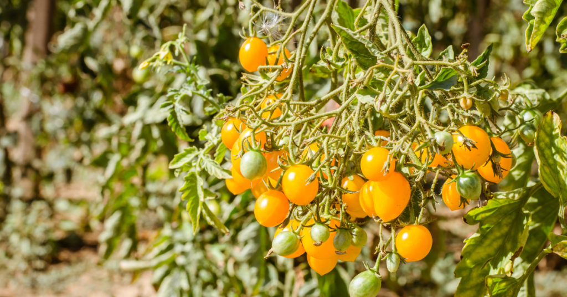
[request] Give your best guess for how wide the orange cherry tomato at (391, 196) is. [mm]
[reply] approximately 25 millimetres
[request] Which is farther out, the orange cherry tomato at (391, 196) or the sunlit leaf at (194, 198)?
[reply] the sunlit leaf
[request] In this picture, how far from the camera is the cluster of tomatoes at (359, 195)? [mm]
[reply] approximately 300 millimetres
